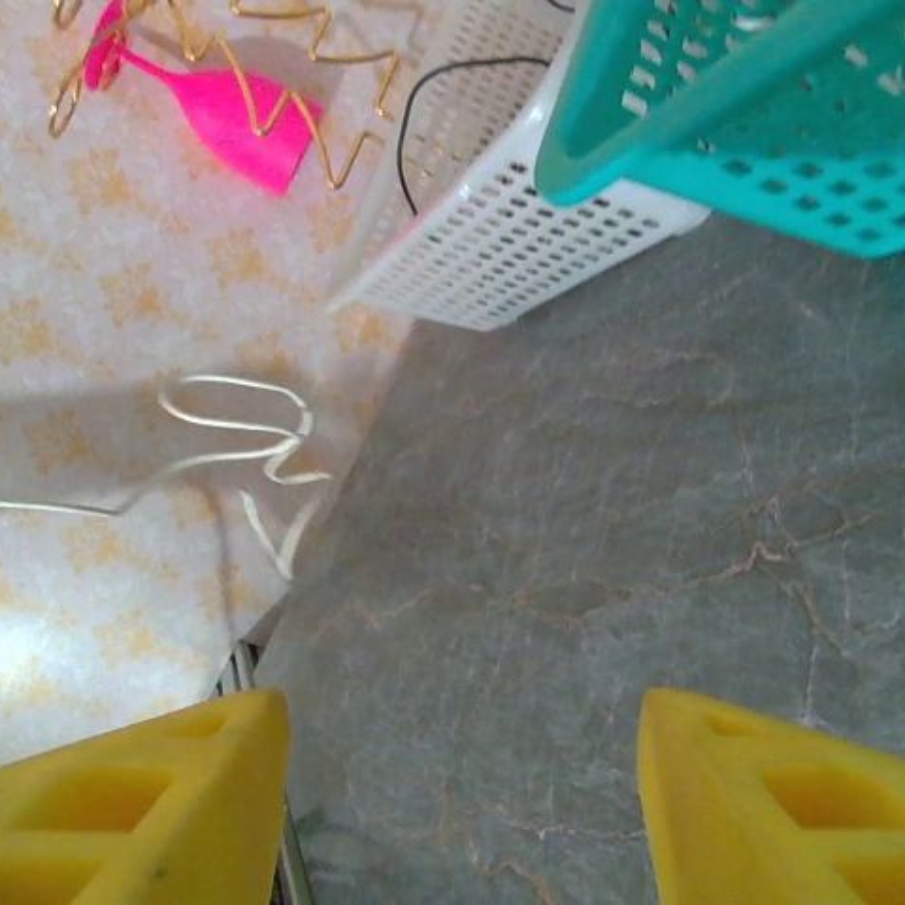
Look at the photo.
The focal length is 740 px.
If each half of the frame held a separate inventory, which half's inventory, left or right, would be missing the teal basket at pixel (862, 127)? -> left
Which vertical edge of the frame is not the closest one to the teal basket at pixel (862, 127), right or left? -> left
